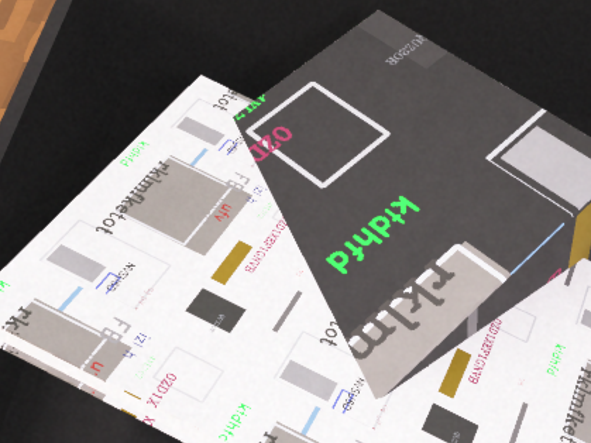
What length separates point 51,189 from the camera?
43.9cm

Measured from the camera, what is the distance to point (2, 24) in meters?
0.561

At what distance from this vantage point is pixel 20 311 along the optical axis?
287 millimetres

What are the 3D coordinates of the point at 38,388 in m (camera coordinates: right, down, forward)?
(-0.102, 0.067, 0.416)

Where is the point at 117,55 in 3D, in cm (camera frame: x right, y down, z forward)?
(-8.4, -7.8, 49.3)

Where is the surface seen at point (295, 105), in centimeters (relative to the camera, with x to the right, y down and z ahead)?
(0.0, -4.1, 36.7)

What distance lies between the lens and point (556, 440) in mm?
295

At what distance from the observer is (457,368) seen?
306mm

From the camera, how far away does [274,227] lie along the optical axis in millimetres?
332

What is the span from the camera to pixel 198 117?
0.362m

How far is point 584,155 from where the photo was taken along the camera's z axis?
0.337m

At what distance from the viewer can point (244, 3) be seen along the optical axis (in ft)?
1.487
